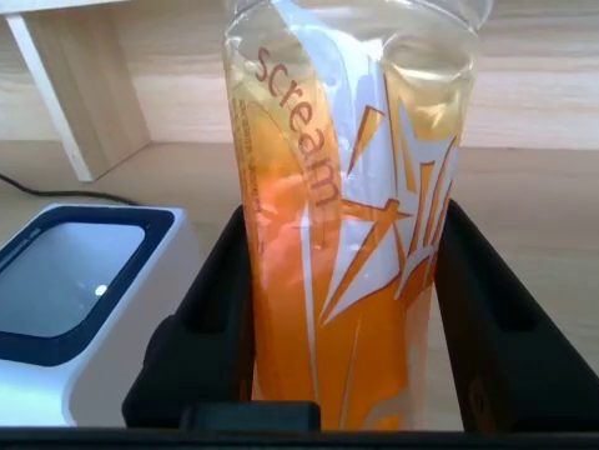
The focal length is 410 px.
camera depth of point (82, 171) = 43.9cm
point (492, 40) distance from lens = 34.6cm
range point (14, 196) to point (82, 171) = 7.1cm
